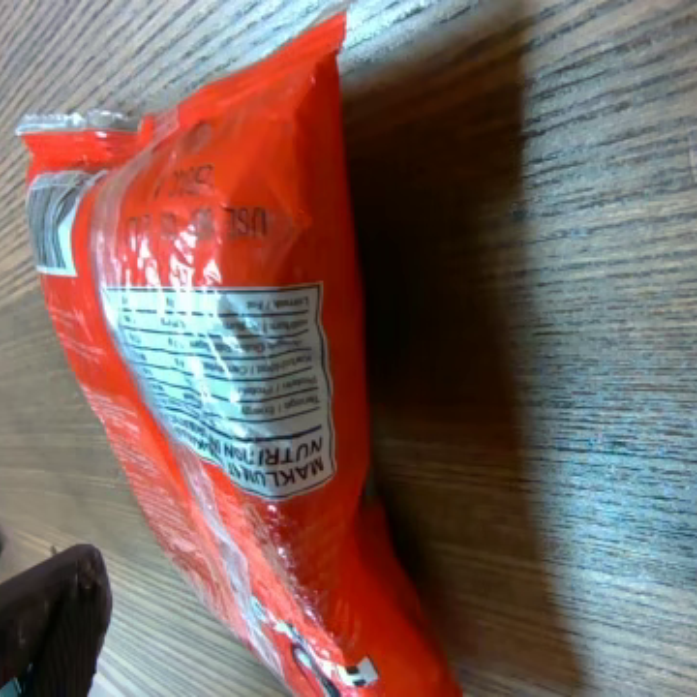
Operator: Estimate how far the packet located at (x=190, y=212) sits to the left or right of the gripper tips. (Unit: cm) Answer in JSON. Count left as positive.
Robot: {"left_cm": 2.8}
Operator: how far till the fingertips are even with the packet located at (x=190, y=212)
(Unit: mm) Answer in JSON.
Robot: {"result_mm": 7}
